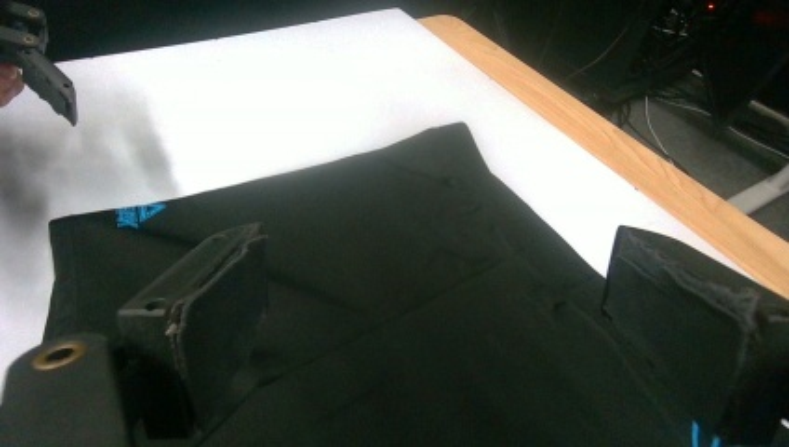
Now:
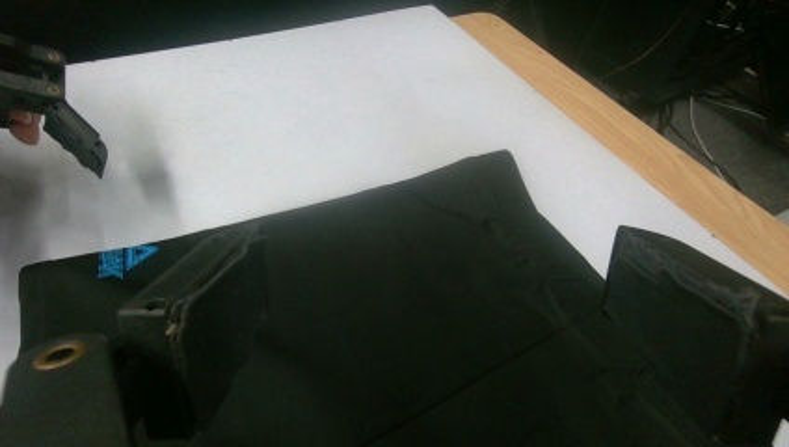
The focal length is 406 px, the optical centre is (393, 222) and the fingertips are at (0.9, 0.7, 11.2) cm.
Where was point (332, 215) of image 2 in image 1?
[315, 178]
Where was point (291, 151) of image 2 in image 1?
[276, 128]
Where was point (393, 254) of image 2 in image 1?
[369, 205]
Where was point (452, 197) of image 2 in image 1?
[417, 161]
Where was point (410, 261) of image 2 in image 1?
[383, 210]
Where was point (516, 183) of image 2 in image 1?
[471, 148]
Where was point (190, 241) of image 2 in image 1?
[194, 201]
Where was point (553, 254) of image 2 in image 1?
[503, 202]
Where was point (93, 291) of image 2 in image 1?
[114, 237]
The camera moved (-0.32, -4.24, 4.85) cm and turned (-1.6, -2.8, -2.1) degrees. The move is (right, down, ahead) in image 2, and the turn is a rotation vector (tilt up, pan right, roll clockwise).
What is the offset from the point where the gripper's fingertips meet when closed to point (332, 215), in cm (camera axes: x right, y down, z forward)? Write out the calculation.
In image 1: (315, 178)
Lens distortion: small
Without the rotation = (315, 178) rotated by (1.6, 2.8, 2.1) degrees = (337, 164)
Shift in y = 164 - 215 = -51 px
Pixels from centre = 164 - 222 = -58 px
Depth = (focal length × move down - pixels from centre × move ahead) / shift = (406 × (-4.24) - (-58) × 4.85) / (-51) = (-1721.44 - (-281.3)) / (-51) = -1440.14 / (-51) = 28.2 cm
Right of the camera = (x - centre x) × depth / focal length = (332 - 393) × 28.2 / 406 = -4.2 cm
Down from the camera = (y - centre y) × depth / focal length = (215 - 222) × 28.2 / 406 = -0.5 cm
From the fingertips = (right, down, depth) - fingertips = (-4.2, -0.5, 28.2) - (0.9, 0.7, 11.2) = (-5.1, -1.2, 17.0) cm
Would the fingertips close on that exact spot? no
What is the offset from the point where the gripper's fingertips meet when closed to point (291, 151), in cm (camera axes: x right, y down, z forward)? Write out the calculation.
In image 1: (276, 128)
Lens distortion: small
Without the rotation = (276, 128) rotated by (1.6, 2.8, 2.1) degrees = (300, 113)
Shift in y = 113 - 151 = -38 px
Pixels from centre = 113 - 222 = -109 px
Depth = (focal length × move down - pixels from centre × move ahead) / shift = (406 × (-4.24) - (-109) × 4.85) / (-38) = (-1721.44 - (-528.65)) / (-38) = -1192.79 / (-38) = 31.4 cm
Right of the camera = (x - centre x) × depth / focal length = (291 - 393) × 31.4 / 406 = -7.9 cm
Down from the camera = (y - centre y) × depth / focal length = (151 - 222) × 31.4 / 406 = -5.5 cm
From the fingertips = (right, down, depth) - fingertips = (-7.9, -5.5, 31.4) - (0.9, 0.7, 11.2) = (-8.8, -6.2, 20.2) cm
Would the fingertips close on that exact spot? no
